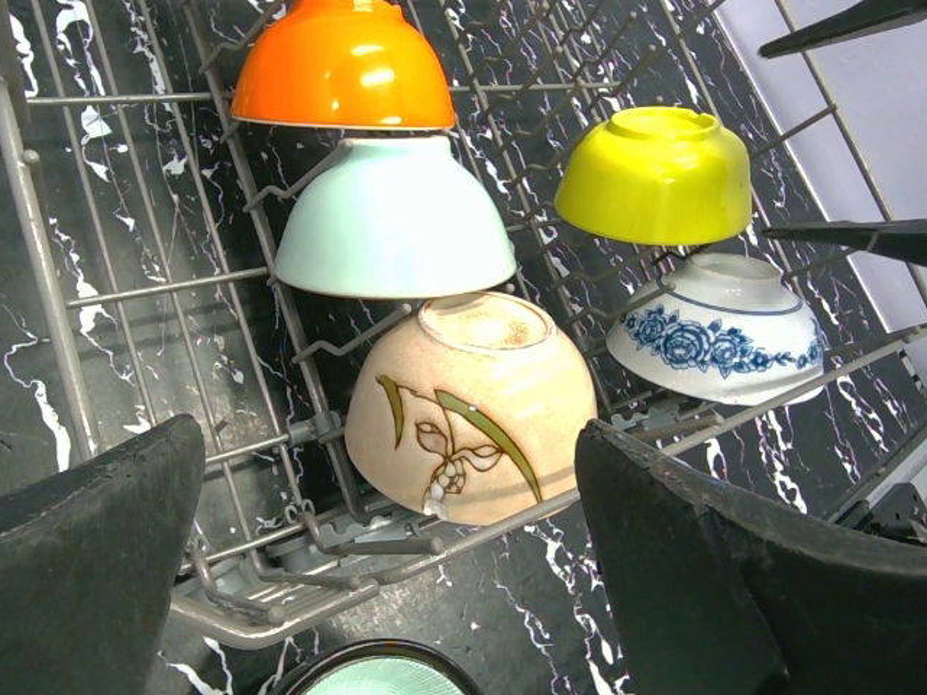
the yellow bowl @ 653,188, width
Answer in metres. Approximately 0.101m
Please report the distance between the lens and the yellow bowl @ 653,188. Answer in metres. Approximately 0.330m
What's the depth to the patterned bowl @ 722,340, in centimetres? Approximately 31.8cm
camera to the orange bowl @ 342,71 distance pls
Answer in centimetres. Approximately 28.4cm
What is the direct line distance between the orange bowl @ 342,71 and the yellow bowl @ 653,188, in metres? Approximately 0.173m
